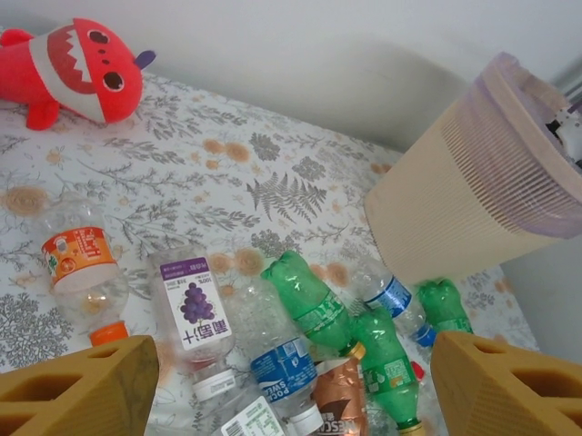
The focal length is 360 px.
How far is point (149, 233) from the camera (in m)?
0.433
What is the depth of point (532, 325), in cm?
84.4
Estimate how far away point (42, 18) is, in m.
0.534
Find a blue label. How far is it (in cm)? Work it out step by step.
Location: (284, 370)
Endpoints: (258, 384), (309, 356)
Span in pixels = sqrt((309 - 258)**2 + (384 - 356)**2) = 58 px
Physical span ~ 6.0 cm
Depth = focal length * physical span / span in pixels = 360 * 6.0 / 58 = 37.2 cm
